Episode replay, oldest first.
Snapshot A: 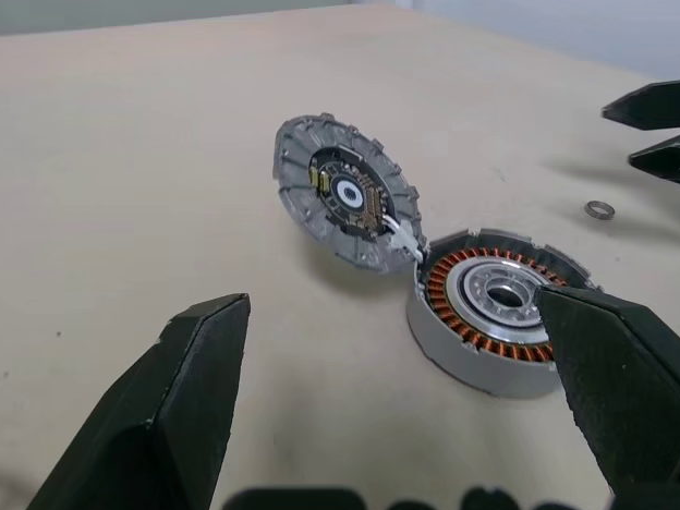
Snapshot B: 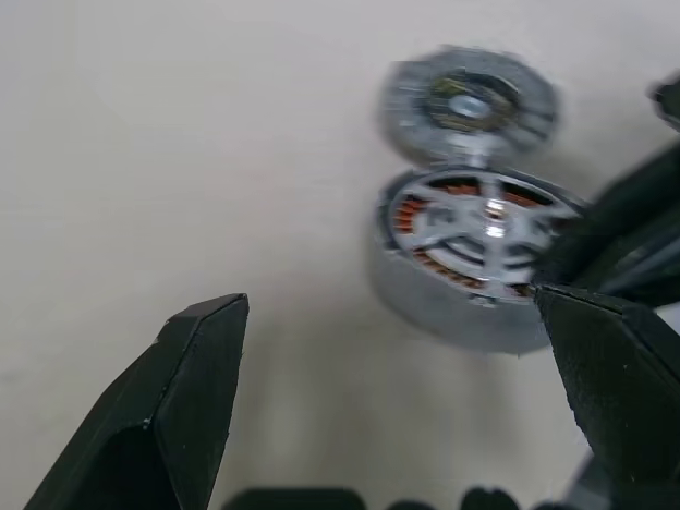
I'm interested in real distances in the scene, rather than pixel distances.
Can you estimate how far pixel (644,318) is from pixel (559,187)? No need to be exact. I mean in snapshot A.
About 10in
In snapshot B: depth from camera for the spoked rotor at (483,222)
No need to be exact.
About 7in
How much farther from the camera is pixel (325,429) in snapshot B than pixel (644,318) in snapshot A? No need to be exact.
3in
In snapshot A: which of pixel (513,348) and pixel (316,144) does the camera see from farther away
Pixel (316,144)
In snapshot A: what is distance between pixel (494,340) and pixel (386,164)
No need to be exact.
About 4in
